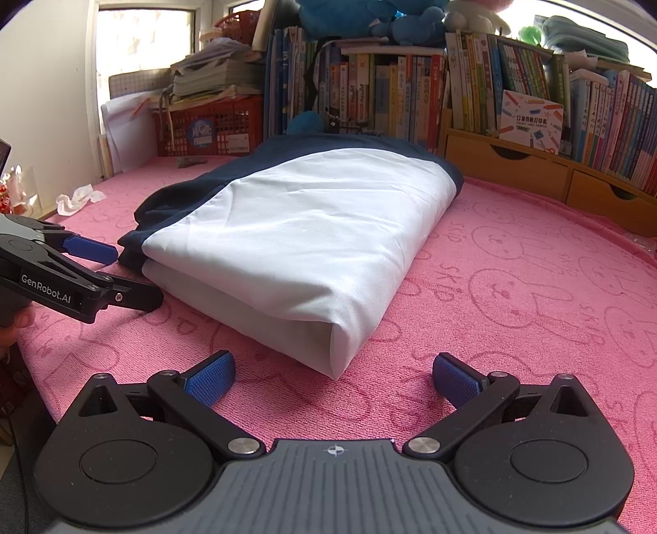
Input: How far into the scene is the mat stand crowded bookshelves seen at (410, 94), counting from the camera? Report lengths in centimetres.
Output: roughly 48.7 cm
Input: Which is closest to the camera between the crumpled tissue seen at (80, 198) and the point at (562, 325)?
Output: the point at (562, 325)
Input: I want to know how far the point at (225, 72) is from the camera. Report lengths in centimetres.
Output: roughly 47.7 cm
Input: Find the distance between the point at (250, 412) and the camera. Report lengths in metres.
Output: roughly 0.130 m
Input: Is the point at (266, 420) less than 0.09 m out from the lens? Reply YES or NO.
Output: NO
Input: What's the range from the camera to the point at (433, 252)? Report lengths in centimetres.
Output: roughly 26.3 cm
